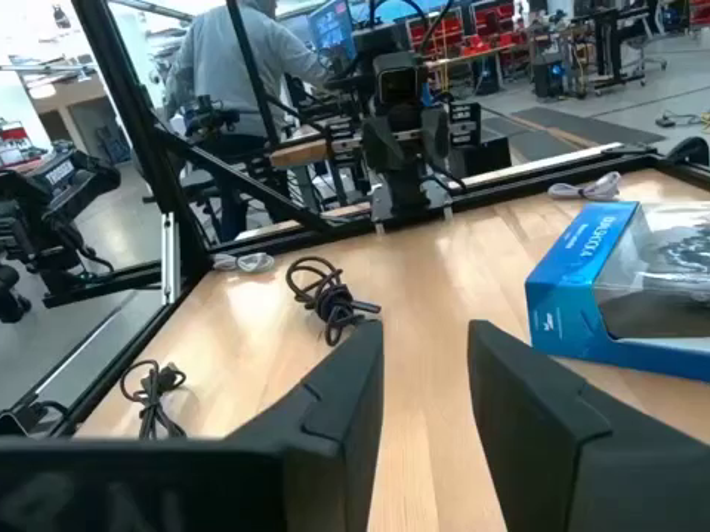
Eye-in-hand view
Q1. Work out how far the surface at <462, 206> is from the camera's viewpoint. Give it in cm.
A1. Its depth is about 75.5 centimeters.

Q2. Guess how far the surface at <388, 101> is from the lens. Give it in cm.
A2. Its depth is about 56.2 centimeters.

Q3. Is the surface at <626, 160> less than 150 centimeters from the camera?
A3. Yep.

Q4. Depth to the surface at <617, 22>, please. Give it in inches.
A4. Maybe 205.6 inches.

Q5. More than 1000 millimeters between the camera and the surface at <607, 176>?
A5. Nope.

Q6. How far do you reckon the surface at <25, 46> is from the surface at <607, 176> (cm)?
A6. Best guess: 565.3 centimeters.

